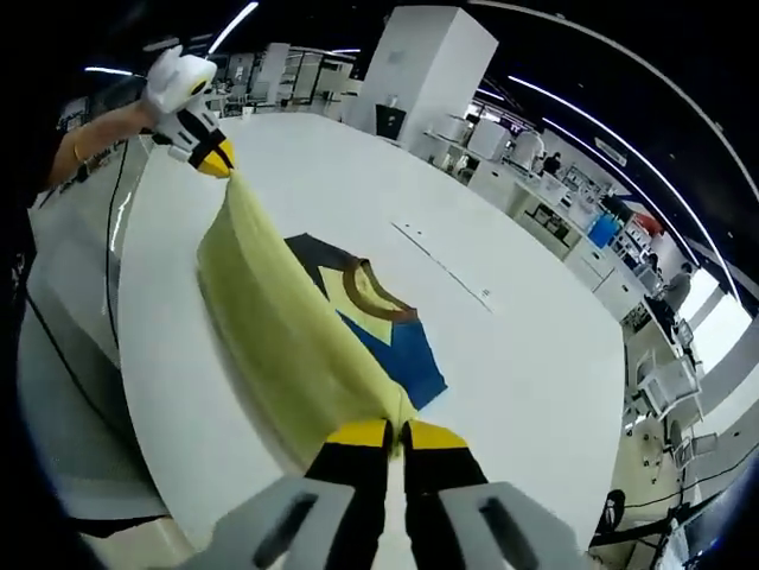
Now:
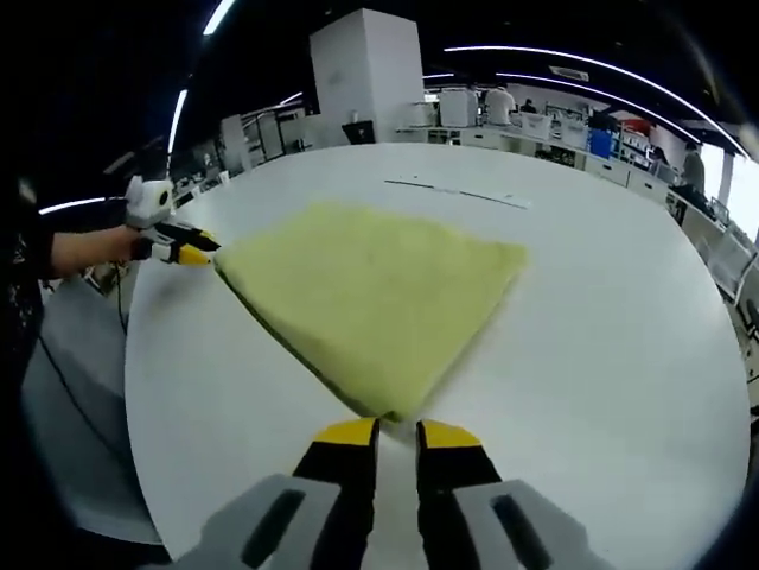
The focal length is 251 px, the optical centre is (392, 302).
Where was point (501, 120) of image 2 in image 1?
[522, 162]
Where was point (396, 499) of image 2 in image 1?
hidden
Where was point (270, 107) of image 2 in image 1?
[322, 51]
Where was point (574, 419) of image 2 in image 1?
hidden
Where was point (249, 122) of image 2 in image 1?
[294, 55]
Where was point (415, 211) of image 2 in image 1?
[405, 282]
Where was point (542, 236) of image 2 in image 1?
[488, 348]
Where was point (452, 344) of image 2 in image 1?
hidden
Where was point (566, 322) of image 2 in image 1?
[467, 428]
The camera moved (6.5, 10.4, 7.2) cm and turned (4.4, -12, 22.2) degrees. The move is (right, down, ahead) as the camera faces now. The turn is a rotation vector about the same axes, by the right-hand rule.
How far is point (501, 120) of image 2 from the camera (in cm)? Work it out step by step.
Same point in image 1: (522, 162)
Lens distortion: too large to triangulate
Estimated depth ≈ 292.5 cm
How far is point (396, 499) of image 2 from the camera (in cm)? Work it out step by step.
Same point in image 1: hidden, so can't triangulate
Estimated depth ≈ 9.5 cm
